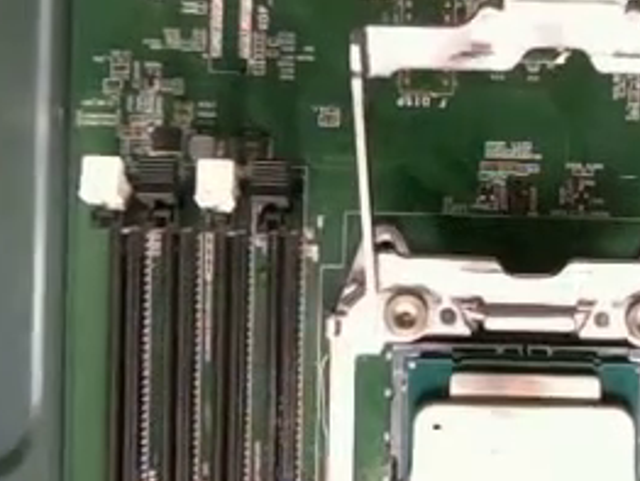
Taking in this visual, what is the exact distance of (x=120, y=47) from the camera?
0.644 feet

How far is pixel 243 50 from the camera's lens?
0.193 metres

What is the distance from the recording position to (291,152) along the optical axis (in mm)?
193

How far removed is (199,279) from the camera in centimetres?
19.2

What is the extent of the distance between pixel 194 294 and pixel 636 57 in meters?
0.097

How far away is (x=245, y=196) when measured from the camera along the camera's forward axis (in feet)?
0.610

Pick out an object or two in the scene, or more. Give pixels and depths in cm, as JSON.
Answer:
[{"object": "cpu cover", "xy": [550, 40], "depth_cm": 13.6}]

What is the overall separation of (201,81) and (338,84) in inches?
1.07

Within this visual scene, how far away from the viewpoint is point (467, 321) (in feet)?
0.606

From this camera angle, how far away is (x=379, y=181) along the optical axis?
0.624 ft

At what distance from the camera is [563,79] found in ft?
0.602

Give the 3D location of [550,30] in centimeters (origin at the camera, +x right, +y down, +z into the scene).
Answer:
(3.3, -3.0, 13.3)

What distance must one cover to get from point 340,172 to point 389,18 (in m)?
0.032

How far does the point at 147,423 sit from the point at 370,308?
0.049 metres

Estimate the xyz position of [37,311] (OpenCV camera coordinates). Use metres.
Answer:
(-0.053, 0.013, 0.194)
